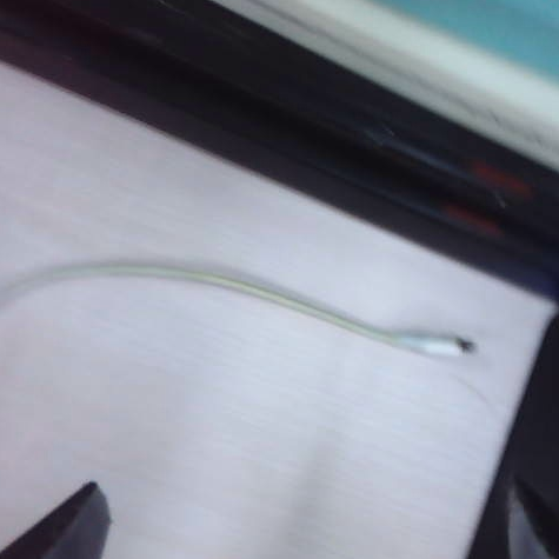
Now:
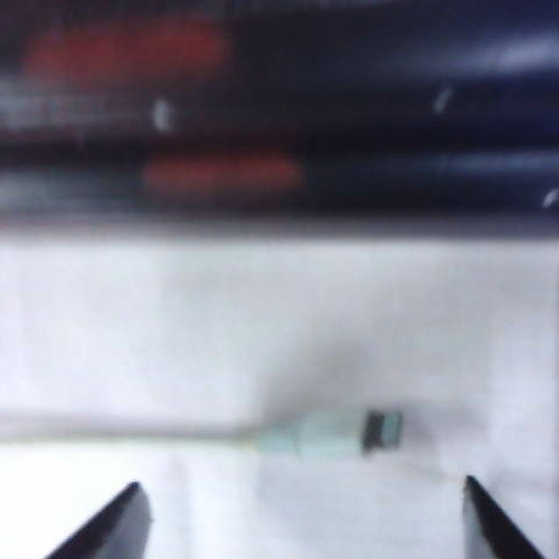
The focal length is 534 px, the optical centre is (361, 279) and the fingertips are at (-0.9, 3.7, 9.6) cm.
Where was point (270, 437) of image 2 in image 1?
[402, 339]
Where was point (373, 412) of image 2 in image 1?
[457, 342]
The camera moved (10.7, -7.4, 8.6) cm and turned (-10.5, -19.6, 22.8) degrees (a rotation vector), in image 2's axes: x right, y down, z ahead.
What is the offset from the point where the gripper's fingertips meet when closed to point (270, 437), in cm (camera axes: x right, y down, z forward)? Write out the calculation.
In image 1: (402, 339)
Lens distortion: small
With the camera's turn undone = (402, 339) rotated by (10.5, 19.6, -22.8) degrees = (596, 182)
Shift in x = 596 - 270 = 326 px
Pixels from centre = 596 - 361 = 235 px
Depth = (focal length * move right - pixels from centre * move ahead) / shift = (534 * 10.7 - 235 * 8.6) / 326 = (5713.8 - 2021) / 326 = 3692.8 / 326 = 11.3 cm
Right of the camera = (x - centre x) * depth / focal length = (270 - 361) * 11.3 / 534 = -1.9 cm
Down from the camera = (y - centre y) * depth / focal length = (437 - 279) * 11.3 / 534 = 3.3 cm
From the fingertips = (right, down, depth) - fingertips = (-1.9, 3.3, 11.3) - (-0.9, 3.7, 9.6) = (-1.0, -0.4, 1.7) cm
If I closed now, would that point be between the fingertips? no
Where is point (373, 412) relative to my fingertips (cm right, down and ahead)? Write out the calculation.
In image 1: (457, 342)
Lens distortion: small
With the camera's turn undone = (457, 342) rotated by (10.5, 19.6, -22.8) degrees = (662, 159)
Shift in x = 662 - 373 = 289 px
Pixels from centre = 662 - 361 = 301 px
Depth = (focal length * move right - pixels from centre * move ahead) / shift = (534 * 10.7 - 301 * 8.6) / 289 = (5713.8 - 2588.6) / 289 = 3125.2 / 289 = 10.8 cm
Right of the camera = (x - centre x) * depth / focal length = (373 - 361) * 10.8 / 534 = 0.2 cm
Down from the camera = (y - centre y) * depth / focal length = (412 - 279) * 10.8 / 534 = 2.7 cm
From the fingertips = (right, down, depth) - fingertips = (0.2, 2.7, 10.8) - (-0.9, 3.7, 9.6) = (1.1, -1.0, 1.2) cm
If I closed now, would that point be between the fingertips? no
